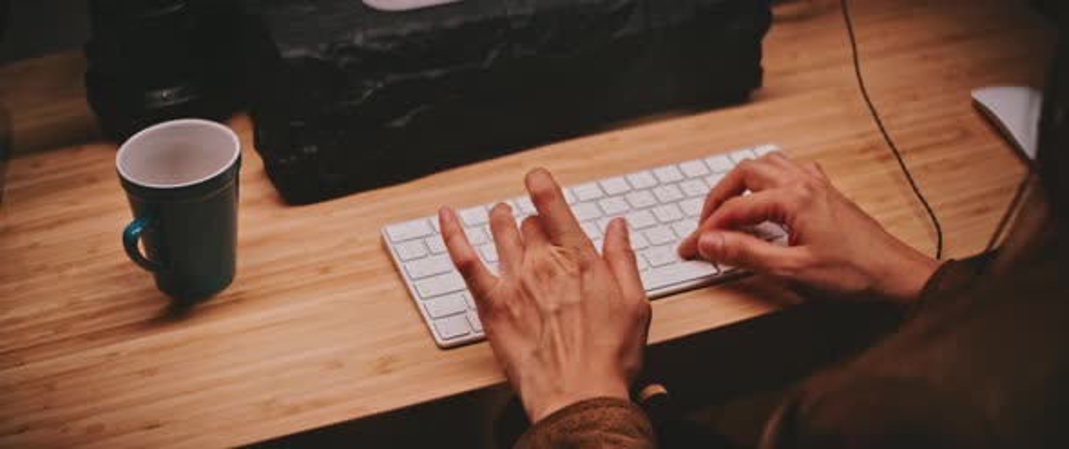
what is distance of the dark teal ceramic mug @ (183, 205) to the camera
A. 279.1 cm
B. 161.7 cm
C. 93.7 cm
C.
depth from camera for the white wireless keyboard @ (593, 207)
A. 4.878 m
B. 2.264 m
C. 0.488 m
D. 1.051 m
D.
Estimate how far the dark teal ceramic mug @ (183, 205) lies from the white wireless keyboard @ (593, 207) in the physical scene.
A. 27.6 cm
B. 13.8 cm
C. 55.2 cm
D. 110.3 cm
A.
